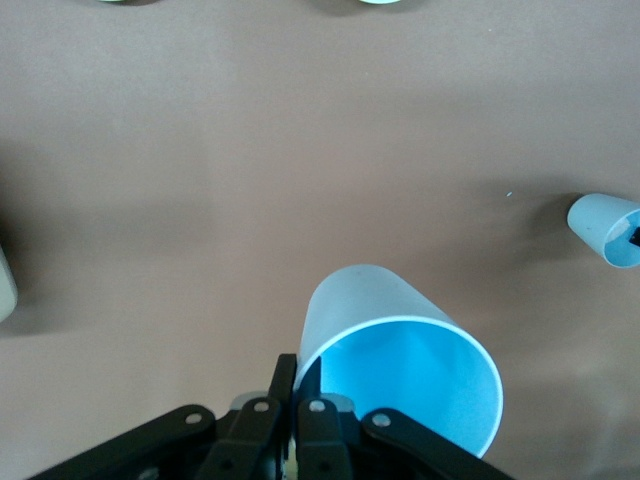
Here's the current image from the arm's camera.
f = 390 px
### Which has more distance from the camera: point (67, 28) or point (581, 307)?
Point (581, 307)

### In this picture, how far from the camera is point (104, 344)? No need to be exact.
Approx. 568 millimeters

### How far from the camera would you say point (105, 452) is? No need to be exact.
Approx. 95 millimeters

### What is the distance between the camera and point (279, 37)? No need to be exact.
Approx. 419 millimeters

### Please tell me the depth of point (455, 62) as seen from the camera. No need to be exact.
Approx. 441 millimeters

